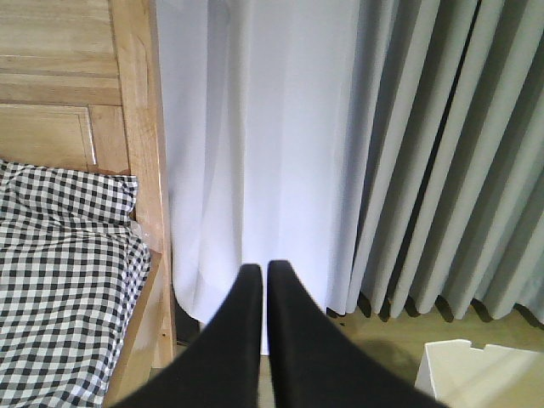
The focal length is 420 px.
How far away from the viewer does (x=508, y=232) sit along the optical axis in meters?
1.27

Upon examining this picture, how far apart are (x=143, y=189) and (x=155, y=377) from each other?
0.85m

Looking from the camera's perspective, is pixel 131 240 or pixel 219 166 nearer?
pixel 131 240

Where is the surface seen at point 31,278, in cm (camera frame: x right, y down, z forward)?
(-36.5, 14.5, 67.2)

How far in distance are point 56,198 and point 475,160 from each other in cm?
99.4

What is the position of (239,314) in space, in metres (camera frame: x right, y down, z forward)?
(-0.005, 0.027, 0.088)

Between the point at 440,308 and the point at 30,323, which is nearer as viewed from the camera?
the point at 30,323

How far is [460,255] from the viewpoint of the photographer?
4.330 feet

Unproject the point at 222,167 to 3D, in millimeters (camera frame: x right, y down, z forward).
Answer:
(-94, -45, 974)

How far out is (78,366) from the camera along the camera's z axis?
22.51 inches

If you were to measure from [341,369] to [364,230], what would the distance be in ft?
3.77

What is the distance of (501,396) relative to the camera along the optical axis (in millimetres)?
750

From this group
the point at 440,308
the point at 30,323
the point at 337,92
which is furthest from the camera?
the point at 440,308

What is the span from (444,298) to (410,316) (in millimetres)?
139

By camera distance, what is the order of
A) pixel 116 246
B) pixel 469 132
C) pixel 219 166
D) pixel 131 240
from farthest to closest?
1. pixel 469 132
2. pixel 219 166
3. pixel 131 240
4. pixel 116 246

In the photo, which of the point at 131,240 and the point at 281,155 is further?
the point at 281,155

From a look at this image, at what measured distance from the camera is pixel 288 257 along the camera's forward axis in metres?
1.06

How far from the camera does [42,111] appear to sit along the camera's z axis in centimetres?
81.0

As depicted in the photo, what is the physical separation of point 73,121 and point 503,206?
1.09 m

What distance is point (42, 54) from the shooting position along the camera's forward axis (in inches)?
29.84

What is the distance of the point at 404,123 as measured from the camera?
3.419 ft

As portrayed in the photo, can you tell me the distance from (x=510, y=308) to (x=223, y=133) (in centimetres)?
110.1

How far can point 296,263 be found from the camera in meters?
1.06
